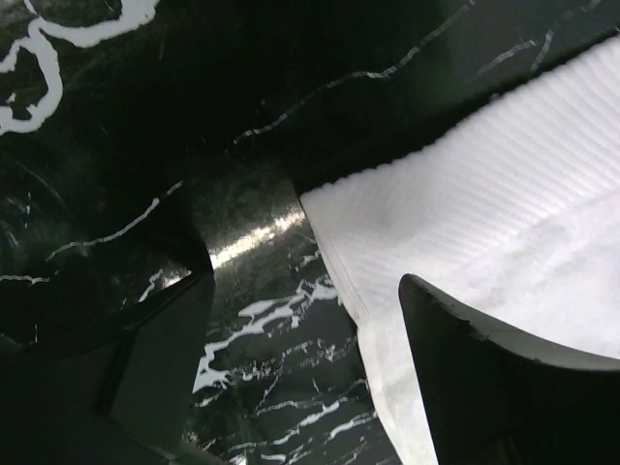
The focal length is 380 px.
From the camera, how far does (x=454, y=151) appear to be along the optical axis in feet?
0.50

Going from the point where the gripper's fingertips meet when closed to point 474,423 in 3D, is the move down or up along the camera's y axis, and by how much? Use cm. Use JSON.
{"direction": "down", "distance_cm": 2.2}

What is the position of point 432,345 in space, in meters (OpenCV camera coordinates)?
(0.035, 0.032, 0.110)

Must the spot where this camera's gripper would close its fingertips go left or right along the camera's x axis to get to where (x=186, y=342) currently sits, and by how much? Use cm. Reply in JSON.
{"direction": "left", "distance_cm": 3.7}

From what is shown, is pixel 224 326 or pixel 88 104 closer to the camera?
pixel 88 104

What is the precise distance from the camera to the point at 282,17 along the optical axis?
0.11 m

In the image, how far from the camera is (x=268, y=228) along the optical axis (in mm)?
149

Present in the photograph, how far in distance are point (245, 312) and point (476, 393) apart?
0.368 feet

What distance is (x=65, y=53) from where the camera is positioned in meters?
0.10

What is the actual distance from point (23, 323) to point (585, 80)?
0.24 metres

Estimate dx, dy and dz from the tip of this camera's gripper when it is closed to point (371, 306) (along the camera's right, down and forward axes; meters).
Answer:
(0.032, 0.016, 0.038)

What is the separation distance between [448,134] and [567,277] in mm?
142

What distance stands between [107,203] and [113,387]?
0.232ft

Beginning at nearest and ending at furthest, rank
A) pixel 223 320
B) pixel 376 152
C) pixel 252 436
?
pixel 376 152
pixel 223 320
pixel 252 436

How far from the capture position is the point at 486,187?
6.51 inches

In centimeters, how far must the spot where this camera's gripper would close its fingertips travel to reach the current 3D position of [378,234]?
4.1

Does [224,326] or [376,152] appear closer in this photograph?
[376,152]

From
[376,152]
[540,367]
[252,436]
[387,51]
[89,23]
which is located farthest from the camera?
[252,436]

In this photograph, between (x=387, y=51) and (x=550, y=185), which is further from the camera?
(x=550, y=185)

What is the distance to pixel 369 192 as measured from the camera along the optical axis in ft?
0.50

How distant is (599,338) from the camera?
0.938 feet

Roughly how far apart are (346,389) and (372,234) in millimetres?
121

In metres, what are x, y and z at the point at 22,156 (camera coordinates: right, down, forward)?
(-0.085, -0.023, 0.109)

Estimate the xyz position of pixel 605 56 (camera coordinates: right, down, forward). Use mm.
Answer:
(116, -70, 147)

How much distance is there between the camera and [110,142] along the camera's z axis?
0.375ft

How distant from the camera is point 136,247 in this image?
13.7cm

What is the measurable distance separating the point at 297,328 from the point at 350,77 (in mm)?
120
